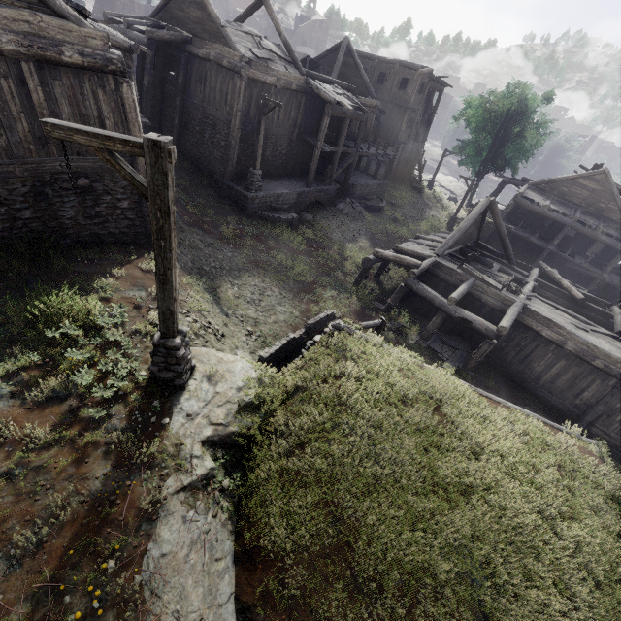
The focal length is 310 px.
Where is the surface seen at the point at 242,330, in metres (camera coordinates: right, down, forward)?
(-2.57, 0.75, 11.68)

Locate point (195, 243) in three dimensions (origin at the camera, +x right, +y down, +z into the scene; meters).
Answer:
(-5.25, -3.08, 14.19)

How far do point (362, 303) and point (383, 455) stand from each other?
35.3ft

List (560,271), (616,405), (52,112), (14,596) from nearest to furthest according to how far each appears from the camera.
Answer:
1. (14,596)
2. (52,112)
3. (616,405)
4. (560,271)

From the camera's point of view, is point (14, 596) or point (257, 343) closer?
point (14, 596)

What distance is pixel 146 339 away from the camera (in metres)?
7.52

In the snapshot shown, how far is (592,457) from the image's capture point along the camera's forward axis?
25.8 ft

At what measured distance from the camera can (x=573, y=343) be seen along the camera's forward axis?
1335 cm

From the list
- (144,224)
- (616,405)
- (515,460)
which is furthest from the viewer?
(616,405)

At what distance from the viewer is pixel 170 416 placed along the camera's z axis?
626cm

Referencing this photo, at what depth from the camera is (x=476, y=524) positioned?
5.44 metres

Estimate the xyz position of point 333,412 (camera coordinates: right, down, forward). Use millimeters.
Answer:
(486, 2182, 6617)

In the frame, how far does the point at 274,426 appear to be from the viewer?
6992 mm

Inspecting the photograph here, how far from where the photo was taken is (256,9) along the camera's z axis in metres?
19.2

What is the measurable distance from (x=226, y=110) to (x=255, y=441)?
1759cm

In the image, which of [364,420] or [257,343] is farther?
[257,343]

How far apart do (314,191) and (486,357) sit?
14.7 meters

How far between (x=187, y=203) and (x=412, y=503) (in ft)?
53.9

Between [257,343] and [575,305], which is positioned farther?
[575,305]

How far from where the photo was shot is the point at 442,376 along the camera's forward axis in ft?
26.8

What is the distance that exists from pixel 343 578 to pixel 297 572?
698 millimetres

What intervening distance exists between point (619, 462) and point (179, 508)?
17262 mm

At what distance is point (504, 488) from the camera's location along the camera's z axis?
608 cm
